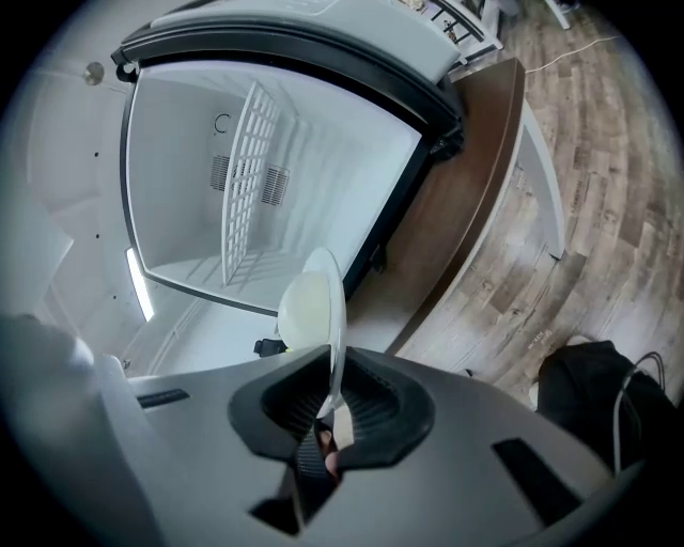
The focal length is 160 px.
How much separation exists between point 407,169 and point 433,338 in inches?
39.90

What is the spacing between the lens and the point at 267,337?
3.594 meters

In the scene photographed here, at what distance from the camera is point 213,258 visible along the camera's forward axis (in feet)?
1.115

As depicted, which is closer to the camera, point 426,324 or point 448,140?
point 448,140

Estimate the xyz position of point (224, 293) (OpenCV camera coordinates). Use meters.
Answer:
(-0.238, 0.048, 0.293)

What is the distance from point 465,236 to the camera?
0.143 m

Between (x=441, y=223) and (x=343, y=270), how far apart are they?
17.1 centimetres

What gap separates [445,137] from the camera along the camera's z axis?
14.2 centimetres

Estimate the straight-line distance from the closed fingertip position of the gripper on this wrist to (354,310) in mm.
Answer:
225

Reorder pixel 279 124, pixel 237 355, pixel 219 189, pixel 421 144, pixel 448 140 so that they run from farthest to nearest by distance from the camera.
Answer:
pixel 237 355 → pixel 219 189 → pixel 279 124 → pixel 421 144 → pixel 448 140

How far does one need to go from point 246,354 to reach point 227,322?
98.0cm

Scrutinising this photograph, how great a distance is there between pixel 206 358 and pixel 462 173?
4.408m

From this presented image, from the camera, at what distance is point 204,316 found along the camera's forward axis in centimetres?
325.3

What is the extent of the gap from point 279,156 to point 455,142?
1.163 ft

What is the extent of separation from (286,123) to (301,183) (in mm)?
145

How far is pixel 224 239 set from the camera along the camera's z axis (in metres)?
0.245

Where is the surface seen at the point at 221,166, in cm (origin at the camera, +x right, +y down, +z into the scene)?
(-29.5, -26.0, 30.9)

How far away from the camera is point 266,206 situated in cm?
39.3

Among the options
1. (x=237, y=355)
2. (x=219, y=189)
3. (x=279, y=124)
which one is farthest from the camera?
(x=237, y=355)

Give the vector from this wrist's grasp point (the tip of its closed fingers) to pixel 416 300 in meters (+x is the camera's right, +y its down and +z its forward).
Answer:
(0.100, -0.015, 0.078)

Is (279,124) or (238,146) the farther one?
(279,124)

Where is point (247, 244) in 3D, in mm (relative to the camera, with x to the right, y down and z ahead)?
(-245, -69, 393)

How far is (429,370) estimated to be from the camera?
70 mm

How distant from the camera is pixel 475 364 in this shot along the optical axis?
595 millimetres

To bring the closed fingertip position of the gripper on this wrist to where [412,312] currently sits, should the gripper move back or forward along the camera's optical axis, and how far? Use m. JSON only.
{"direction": "forward", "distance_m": 0.080}

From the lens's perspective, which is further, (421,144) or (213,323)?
(213,323)

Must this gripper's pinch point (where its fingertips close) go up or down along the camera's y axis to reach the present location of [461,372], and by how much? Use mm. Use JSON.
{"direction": "down", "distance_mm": 449}
